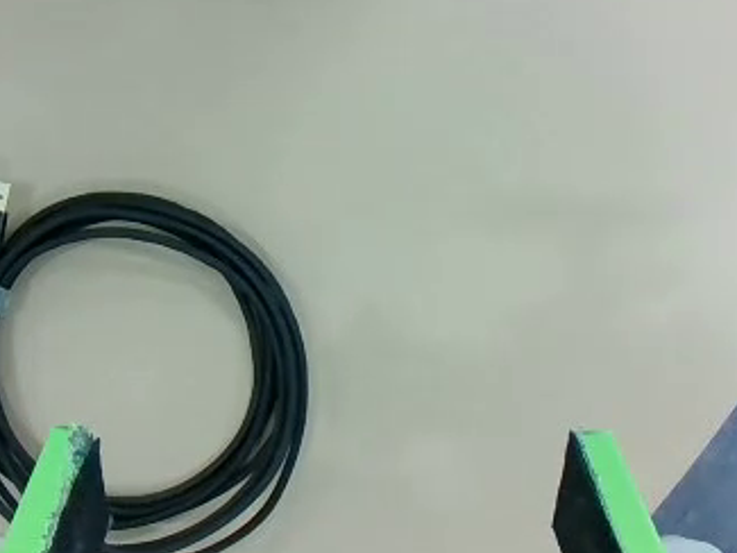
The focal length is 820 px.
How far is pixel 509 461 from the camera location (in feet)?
1.275

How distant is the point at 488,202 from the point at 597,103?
0.273 ft

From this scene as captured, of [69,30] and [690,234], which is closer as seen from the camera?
[69,30]

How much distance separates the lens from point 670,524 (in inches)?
56.66

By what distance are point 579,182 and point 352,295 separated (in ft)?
0.426

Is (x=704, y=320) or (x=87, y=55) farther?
(x=704, y=320)

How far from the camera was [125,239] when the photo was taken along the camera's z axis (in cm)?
34.2

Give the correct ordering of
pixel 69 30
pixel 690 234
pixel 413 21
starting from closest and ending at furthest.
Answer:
1. pixel 69 30
2. pixel 413 21
3. pixel 690 234

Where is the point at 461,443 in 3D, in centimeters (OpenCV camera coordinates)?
(4.4, 7.9, 38.2)

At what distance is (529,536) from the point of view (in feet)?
1.284

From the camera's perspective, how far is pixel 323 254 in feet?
1.200

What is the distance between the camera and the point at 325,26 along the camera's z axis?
36.8 centimetres

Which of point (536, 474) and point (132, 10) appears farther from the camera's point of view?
point (536, 474)

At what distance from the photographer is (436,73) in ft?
1.253

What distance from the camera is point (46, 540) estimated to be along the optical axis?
105mm

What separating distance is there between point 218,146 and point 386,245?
8.8 centimetres

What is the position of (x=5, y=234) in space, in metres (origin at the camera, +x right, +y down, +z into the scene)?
(-0.155, -0.017, 0.327)

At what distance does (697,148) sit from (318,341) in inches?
9.16

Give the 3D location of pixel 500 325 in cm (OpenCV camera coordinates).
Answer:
(6.3, 2.3, 38.8)

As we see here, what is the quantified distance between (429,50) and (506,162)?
0.065 meters

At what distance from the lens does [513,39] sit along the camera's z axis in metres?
0.394

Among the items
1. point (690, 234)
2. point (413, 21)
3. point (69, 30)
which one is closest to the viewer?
point (69, 30)

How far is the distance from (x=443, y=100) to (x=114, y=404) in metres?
0.205
